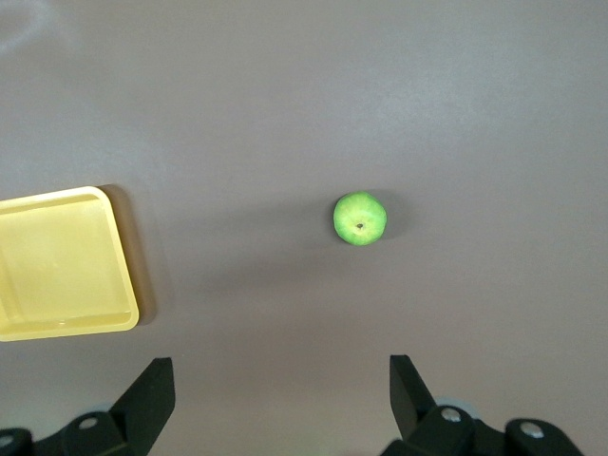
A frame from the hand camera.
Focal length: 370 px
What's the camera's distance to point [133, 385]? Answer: 126 mm.
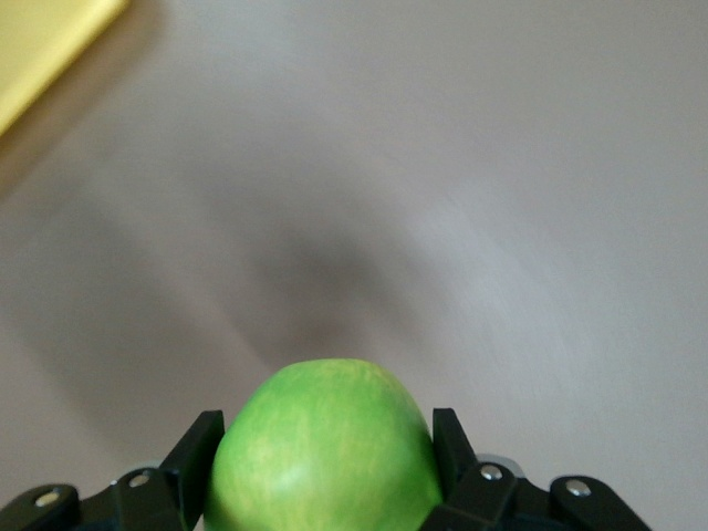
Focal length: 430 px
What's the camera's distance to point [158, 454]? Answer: 325 mm.
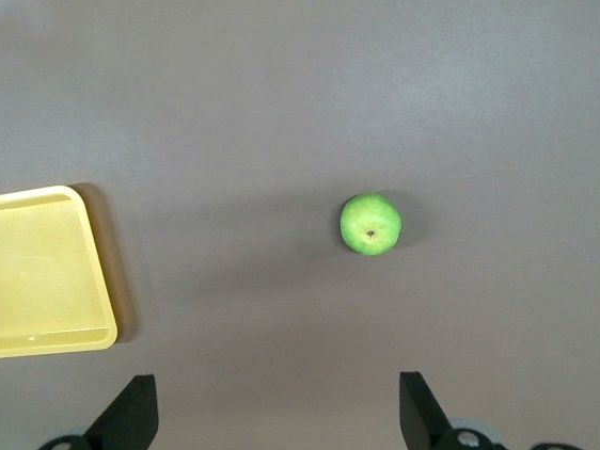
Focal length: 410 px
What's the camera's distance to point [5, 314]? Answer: 696 mm.
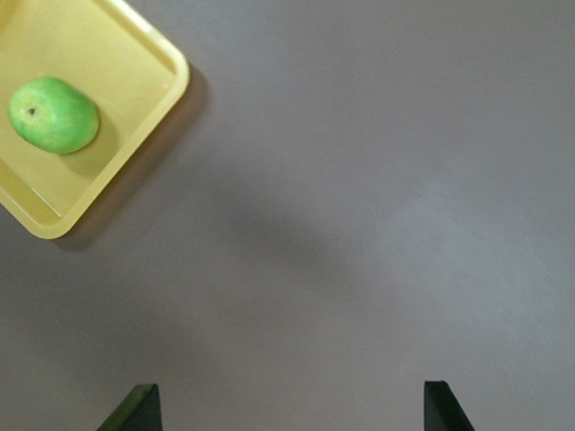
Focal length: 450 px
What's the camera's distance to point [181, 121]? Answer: 519 mm.
